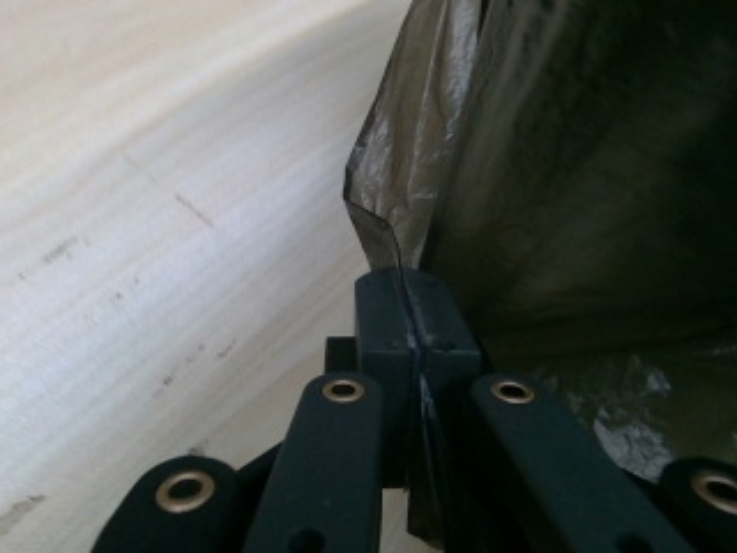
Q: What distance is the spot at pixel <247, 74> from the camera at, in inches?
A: 8.9
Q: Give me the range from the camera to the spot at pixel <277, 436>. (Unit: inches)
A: 6.1
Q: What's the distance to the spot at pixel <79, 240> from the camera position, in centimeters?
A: 16.8
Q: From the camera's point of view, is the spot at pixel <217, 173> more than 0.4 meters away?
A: No.
